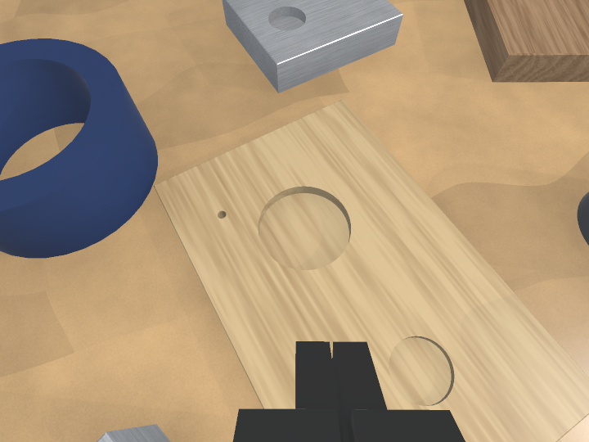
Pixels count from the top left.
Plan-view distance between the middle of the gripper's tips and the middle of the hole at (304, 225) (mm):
71mm
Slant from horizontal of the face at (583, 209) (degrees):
87°
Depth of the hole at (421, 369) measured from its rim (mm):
4mm
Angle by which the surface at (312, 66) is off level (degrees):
90°
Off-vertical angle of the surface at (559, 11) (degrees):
90°
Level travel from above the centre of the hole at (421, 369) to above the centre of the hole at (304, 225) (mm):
85mm
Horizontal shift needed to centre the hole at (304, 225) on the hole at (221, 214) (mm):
44mm
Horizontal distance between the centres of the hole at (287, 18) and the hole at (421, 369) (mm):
224mm
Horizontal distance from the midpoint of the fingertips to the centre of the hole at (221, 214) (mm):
91mm
